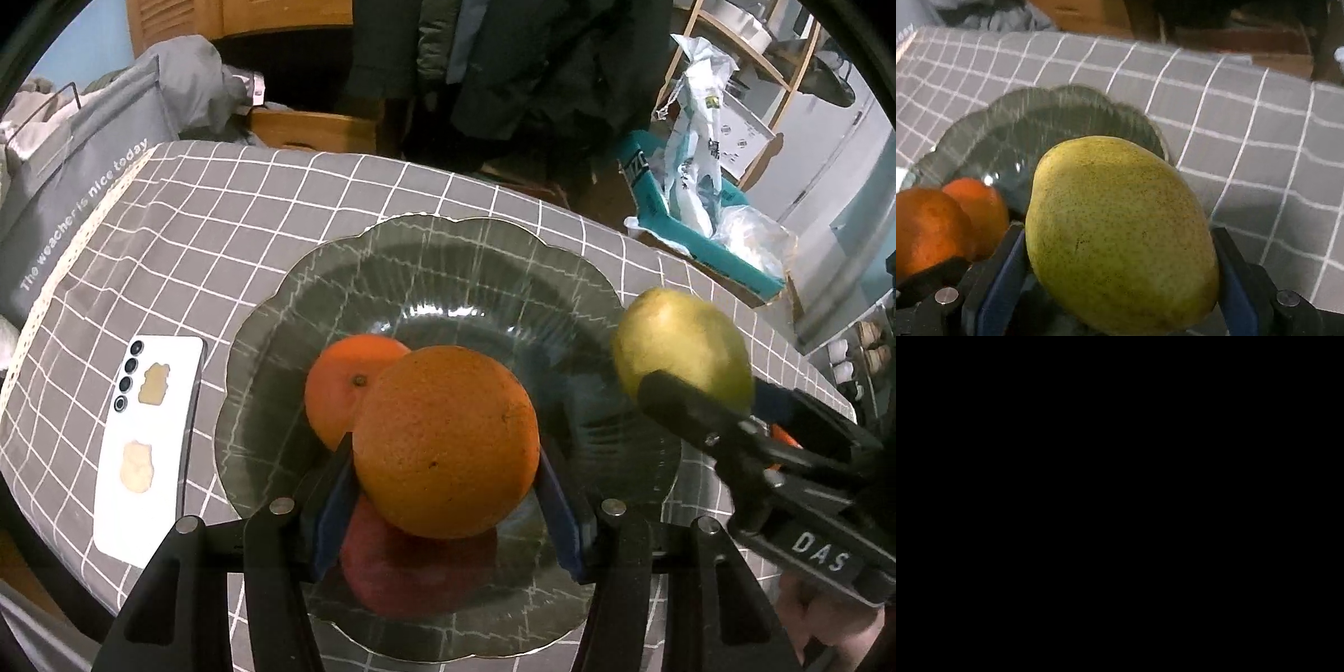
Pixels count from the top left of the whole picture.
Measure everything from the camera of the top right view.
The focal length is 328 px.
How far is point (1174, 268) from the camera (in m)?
0.08
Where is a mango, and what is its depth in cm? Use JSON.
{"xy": [1121, 237], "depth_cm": 8.0}
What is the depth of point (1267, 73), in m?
0.23
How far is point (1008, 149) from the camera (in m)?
0.29
